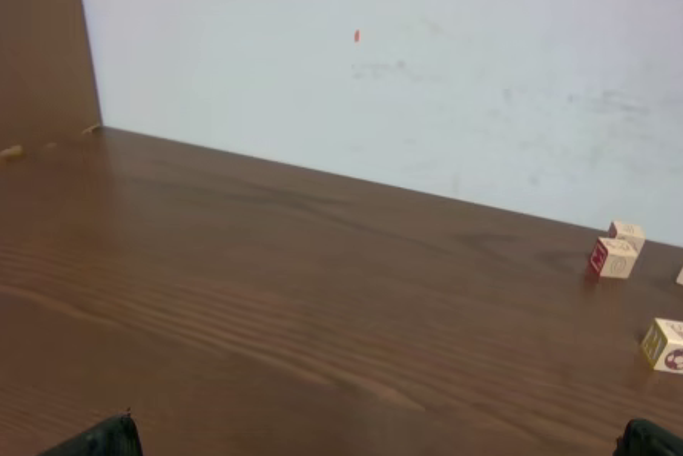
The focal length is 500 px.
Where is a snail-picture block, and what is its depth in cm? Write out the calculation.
Pixel: (613, 257)
Endpoints: (593, 250), (631, 266)
Apparent size = sqrt((631 - 593)**2 + (266 - 250)**2) = 41 px
Real size ~ 3.9 cm
Distance from the camera = focal length * real size / apparent size = 500 * 3.9 / 41 = 47.6 cm
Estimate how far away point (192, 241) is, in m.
0.468
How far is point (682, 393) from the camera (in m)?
0.367
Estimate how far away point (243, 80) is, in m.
0.614
